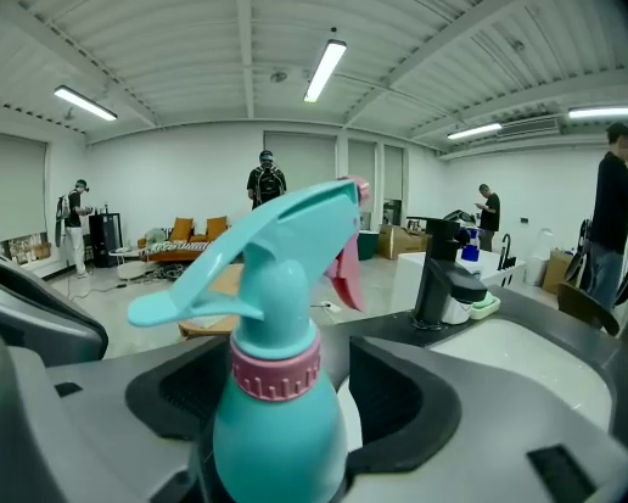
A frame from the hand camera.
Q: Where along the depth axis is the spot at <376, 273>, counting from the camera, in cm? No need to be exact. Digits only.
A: 269
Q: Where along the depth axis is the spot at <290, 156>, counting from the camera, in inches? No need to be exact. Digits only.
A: 134
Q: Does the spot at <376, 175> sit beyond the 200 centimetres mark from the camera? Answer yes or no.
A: Yes
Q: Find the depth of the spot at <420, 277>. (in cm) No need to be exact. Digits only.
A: 132
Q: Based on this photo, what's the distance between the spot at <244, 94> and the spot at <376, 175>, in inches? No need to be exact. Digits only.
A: 123
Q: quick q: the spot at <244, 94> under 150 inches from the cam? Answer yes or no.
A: Yes
